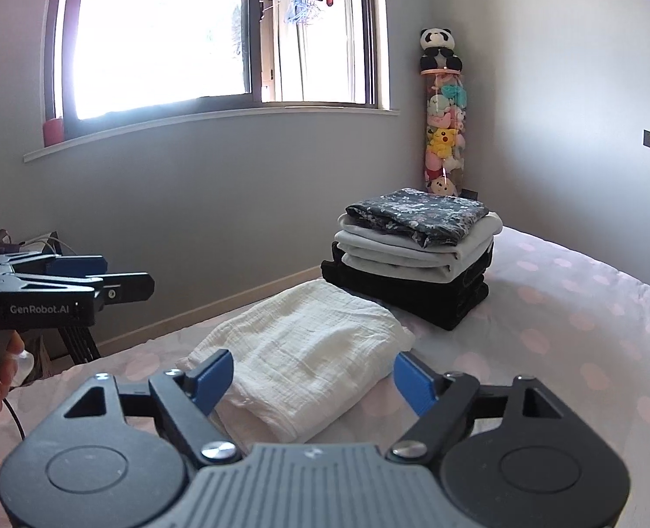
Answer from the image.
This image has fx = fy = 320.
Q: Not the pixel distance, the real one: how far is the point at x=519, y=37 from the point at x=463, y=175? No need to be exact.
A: About 104 cm.
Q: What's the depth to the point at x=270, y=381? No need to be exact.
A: About 41 cm.
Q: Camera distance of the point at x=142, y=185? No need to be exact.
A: About 113 cm.
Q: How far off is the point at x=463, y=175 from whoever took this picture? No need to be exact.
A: About 200 cm.
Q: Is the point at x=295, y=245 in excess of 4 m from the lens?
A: No.
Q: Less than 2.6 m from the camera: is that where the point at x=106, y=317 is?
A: Yes.
